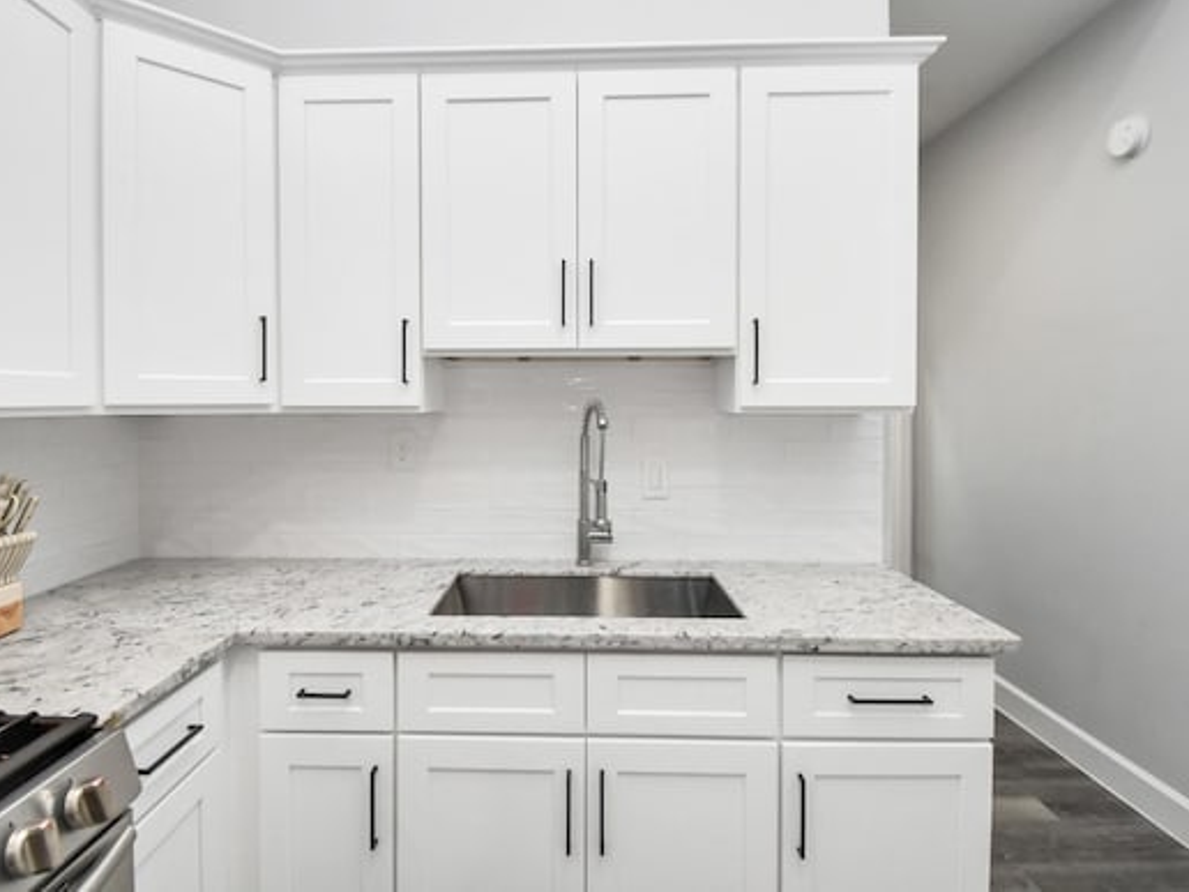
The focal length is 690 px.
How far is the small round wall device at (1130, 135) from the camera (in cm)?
248.8
